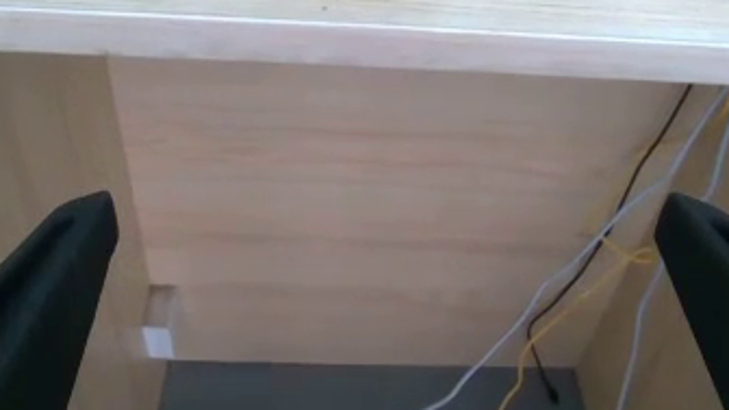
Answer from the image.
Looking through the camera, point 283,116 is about 90.2 cm away.
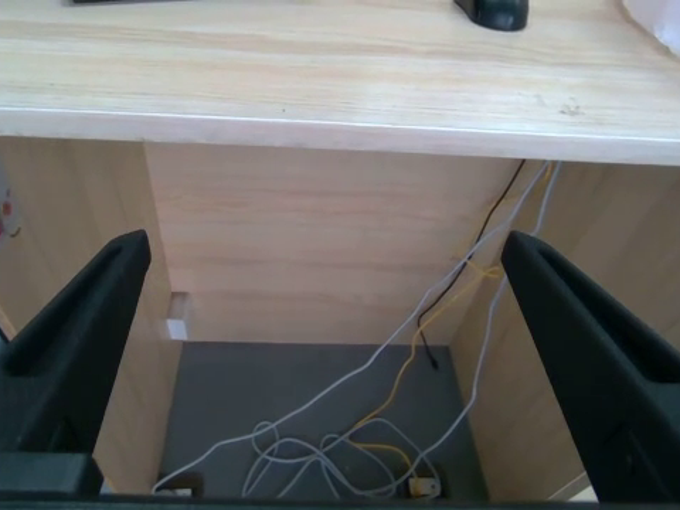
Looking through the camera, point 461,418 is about 119.2 cm away.
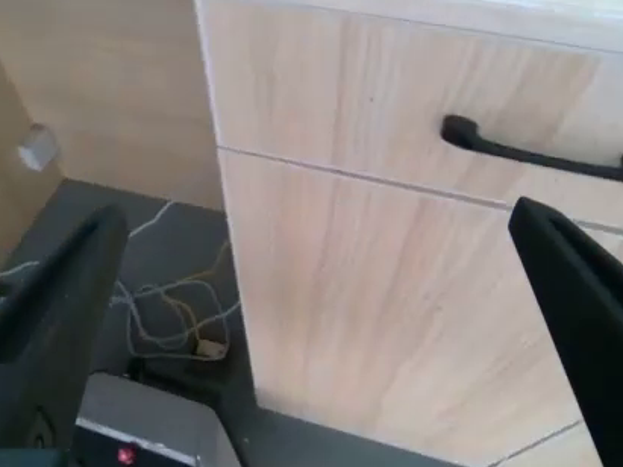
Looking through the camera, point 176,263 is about 125.8 cm away.
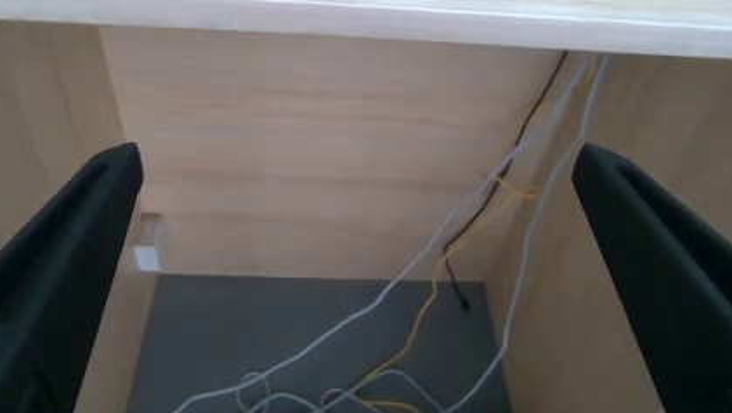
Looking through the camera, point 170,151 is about 98.2 cm away.
